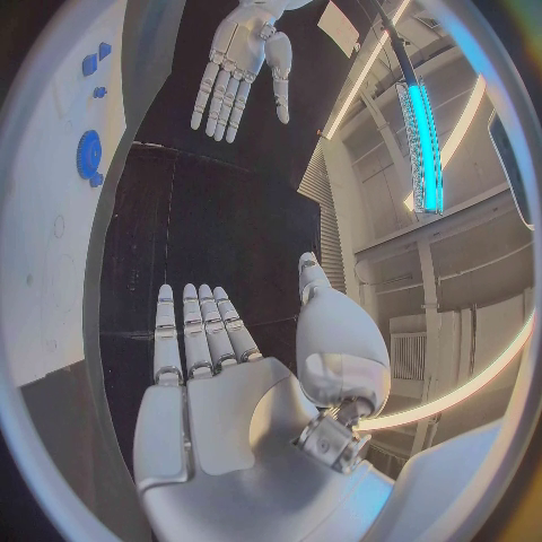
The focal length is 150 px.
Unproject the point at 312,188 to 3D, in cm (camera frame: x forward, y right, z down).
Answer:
(158.3, 52.4, -75.0)

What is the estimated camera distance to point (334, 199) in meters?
1.812

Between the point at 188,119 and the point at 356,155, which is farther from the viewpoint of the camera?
the point at 356,155

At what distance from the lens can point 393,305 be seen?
1.709 metres

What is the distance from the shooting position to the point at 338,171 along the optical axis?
2013 mm

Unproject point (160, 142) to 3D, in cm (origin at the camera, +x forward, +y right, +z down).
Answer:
(62.6, -59.9, -58.4)

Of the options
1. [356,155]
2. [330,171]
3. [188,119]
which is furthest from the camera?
[356,155]

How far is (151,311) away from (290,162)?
1.172 metres

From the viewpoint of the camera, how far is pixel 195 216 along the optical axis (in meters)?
0.759

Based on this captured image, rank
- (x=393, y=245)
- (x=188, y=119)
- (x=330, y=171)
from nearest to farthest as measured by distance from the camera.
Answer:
(x=188, y=119) → (x=393, y=245) → (x=330, y=171)

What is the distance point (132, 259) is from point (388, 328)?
2.782m

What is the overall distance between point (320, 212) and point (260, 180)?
630 mm

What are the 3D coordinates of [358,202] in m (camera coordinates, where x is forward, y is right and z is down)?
(2.220, 1.582, -0.929)

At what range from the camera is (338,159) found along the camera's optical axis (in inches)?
82.41

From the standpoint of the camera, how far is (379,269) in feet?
6.195

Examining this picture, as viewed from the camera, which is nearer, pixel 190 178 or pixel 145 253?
pixel 145 253

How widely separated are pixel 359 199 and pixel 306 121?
6.617 feet

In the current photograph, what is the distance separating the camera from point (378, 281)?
1.916m

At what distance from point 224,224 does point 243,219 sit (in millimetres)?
125

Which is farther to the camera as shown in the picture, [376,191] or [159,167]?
[376,191]

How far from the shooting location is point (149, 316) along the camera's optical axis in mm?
620

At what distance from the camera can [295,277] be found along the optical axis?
1059 mm

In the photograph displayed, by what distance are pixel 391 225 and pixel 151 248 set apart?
297.7cm
